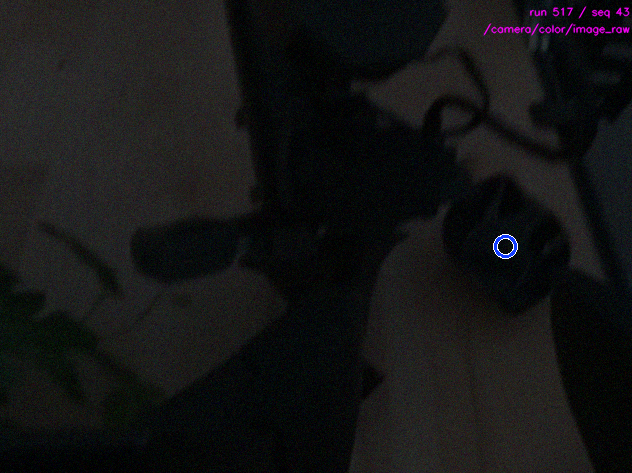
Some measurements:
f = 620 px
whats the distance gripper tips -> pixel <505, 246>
29.3cm

